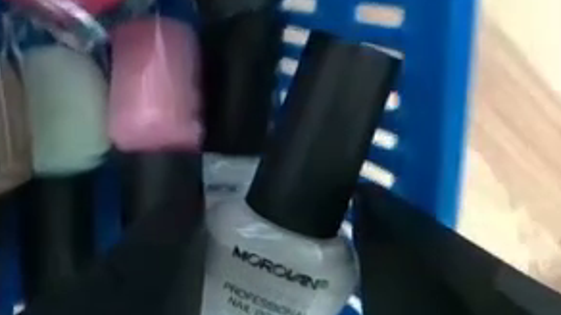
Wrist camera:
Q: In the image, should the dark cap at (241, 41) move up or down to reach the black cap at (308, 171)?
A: Down.
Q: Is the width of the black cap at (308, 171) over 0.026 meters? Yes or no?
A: No.
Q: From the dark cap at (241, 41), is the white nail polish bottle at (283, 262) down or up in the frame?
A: Down.
